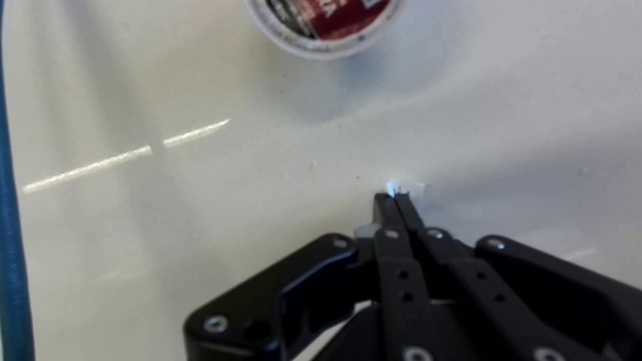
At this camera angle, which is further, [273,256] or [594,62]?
[273,256]

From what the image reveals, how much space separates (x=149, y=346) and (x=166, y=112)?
0.480ft

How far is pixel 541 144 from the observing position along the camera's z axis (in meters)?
0.165

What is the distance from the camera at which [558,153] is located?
0.547 feet

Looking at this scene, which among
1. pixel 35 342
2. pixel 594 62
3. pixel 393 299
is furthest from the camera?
pixel 35 342

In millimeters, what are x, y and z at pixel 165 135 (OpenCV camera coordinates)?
(-73, -22, 170)

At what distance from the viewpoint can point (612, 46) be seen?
0.149 metres

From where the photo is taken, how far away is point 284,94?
0.161m

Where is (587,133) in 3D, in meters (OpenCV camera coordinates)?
(0.117, -0.022, 0.163)

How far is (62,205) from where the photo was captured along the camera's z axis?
187 mm

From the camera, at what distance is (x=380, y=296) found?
0.091 meters

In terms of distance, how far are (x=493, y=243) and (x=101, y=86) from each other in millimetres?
171

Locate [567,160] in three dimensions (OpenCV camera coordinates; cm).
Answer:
(11.1, -1.0, 16.8)

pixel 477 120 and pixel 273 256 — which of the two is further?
pixel 273 256

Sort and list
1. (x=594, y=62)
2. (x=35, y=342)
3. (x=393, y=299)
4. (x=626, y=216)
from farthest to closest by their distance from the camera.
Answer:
(x=35, y=342)
(x=626, y=216)
(x=594, y=62)
(x=393, y=299)

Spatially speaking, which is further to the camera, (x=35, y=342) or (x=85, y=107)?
(x=35, y=342)

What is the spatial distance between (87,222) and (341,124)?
0.461 feet

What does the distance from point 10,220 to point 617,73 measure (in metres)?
0.238

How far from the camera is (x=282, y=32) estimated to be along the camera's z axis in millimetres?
109

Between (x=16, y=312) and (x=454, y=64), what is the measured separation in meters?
0.188

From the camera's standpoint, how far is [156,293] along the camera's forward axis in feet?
0.678

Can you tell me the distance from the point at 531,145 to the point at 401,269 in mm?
106

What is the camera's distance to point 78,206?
18.7 centimetres
